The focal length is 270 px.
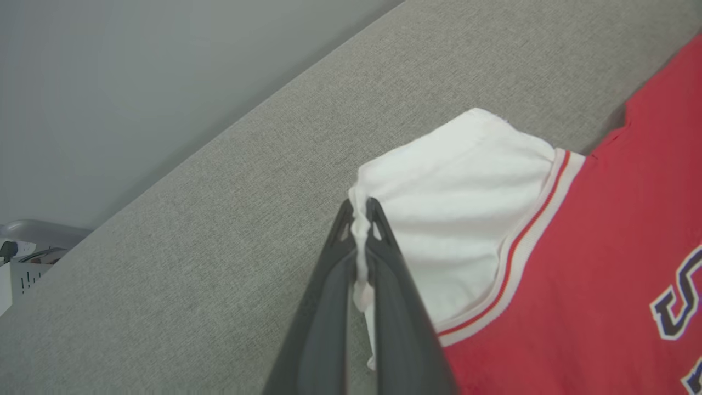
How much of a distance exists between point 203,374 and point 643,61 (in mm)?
382

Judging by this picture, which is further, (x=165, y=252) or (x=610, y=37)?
(x=610, y=37)

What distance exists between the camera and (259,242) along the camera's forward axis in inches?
6.87

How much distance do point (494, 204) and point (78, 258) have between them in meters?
0.30

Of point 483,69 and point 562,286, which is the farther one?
point 483,69

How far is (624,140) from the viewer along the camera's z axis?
171 mm

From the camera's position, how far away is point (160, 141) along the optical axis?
0.44m

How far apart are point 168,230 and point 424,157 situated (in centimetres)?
18.4

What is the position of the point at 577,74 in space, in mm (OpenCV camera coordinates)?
(173, -87, 199)

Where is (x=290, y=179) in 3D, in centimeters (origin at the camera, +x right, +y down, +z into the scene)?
(-4.4, -0.6, 19.1)

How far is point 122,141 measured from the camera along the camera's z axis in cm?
40.1

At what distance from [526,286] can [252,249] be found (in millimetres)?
168

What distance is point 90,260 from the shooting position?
0.19 metres

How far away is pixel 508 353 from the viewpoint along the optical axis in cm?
14.3

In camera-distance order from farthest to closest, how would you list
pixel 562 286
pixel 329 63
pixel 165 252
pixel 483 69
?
pixel 329 63, pixel 483 69, pixel 165 252, pixel 562 286

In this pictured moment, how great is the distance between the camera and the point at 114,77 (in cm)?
32.6

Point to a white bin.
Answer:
(22, 275)

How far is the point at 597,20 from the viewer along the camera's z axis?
0.22 m
